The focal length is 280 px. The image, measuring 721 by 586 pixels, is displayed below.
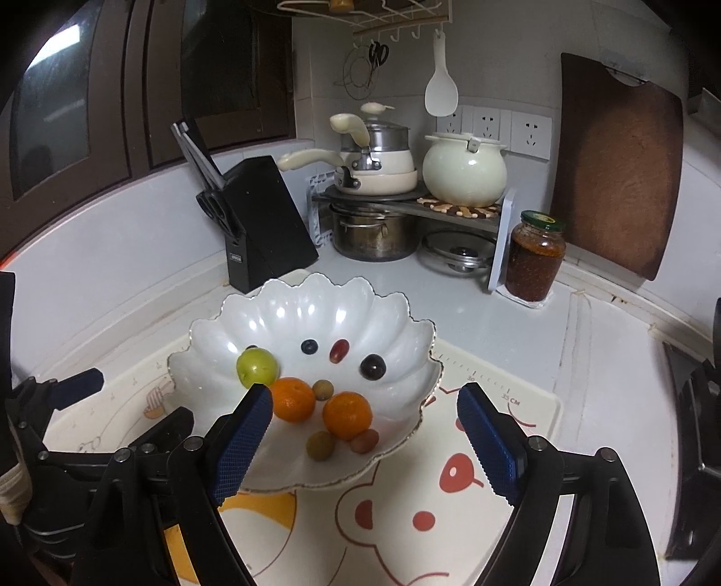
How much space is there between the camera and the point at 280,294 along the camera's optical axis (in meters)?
0.367

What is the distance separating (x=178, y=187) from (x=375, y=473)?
1.711ft

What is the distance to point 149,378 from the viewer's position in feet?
1.014

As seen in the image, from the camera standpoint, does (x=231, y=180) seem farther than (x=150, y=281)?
No

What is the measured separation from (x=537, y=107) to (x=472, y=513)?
2.114 feet

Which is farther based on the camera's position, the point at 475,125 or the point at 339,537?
the point at 475,125

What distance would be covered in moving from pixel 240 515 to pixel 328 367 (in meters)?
0.199

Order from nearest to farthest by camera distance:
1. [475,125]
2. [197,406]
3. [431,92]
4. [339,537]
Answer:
[339,537] < [197,406] < [431,92] < [475,125]

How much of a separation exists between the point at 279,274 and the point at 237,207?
15.6 centimetres

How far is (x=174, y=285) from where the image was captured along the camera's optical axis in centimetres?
43.4

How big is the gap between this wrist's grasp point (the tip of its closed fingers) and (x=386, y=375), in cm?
18.2

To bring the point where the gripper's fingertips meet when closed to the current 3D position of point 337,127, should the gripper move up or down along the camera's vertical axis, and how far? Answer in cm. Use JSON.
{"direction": "up", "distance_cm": 28.7}

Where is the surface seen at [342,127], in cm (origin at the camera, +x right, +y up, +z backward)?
(-3.0, 25.0, -32.1)

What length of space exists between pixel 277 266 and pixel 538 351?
454mm

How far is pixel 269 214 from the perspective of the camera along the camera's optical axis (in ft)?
1.406

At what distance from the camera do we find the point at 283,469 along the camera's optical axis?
215mm

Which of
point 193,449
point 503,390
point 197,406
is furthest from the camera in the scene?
point 503,390

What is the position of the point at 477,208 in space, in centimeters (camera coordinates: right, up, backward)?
(20.1, 18.1, -44.3)

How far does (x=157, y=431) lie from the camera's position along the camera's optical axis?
0.100 meters

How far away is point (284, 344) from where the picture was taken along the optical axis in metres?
0.355

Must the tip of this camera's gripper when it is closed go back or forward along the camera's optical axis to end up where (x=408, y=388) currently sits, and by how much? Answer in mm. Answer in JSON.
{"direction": "forward", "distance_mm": 142}

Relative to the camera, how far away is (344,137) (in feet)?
1.578

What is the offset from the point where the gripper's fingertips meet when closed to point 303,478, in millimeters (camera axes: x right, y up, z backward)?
(-53, -107, -72)

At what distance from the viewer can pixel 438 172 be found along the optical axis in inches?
16.98

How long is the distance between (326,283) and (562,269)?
492 millimetres

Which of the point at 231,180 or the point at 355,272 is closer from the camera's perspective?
the point at 231,180

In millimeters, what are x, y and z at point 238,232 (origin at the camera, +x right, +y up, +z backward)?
(-210, 130, -417)
